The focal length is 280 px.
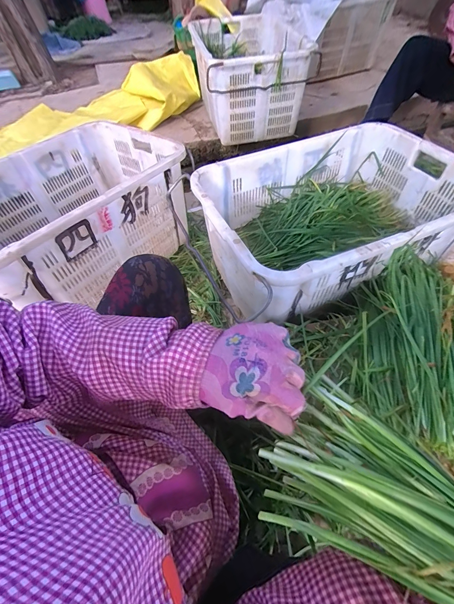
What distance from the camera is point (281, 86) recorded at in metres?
1.22

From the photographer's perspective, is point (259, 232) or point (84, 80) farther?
point (84, 80)

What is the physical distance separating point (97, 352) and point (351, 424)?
0.24 m

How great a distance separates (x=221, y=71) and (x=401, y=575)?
4.841 ft

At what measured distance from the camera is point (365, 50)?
1752 mm

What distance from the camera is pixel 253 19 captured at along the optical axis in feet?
4.91

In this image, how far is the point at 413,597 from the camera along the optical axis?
0.21 meters

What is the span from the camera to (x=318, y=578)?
24.7 cm

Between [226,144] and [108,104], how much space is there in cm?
69.7

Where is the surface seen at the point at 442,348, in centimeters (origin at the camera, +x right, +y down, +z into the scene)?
(36.1, 7.9, 46.7)

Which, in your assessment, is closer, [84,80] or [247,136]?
[247,136]

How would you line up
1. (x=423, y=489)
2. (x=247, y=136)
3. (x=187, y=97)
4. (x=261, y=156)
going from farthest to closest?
(x=187, y=97) → (x=247, y=136) → (x=261, y=156) → (x=423, y=489)

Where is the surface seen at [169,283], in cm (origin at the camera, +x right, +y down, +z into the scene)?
(-9.1, -2.8, 43.6)

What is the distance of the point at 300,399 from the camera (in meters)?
0.23

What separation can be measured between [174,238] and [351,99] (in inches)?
63.13

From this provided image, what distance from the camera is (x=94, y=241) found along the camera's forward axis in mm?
737

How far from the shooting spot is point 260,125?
133.6 centimetres

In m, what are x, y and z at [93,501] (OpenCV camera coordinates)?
(-0.102, 0.153, 0.213)

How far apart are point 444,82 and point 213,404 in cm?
164.1

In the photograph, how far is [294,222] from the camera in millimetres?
851

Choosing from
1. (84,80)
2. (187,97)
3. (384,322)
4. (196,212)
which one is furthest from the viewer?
(84,80)

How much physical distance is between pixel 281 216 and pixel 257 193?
0.11 m

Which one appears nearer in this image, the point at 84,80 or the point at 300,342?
the point at 300,342
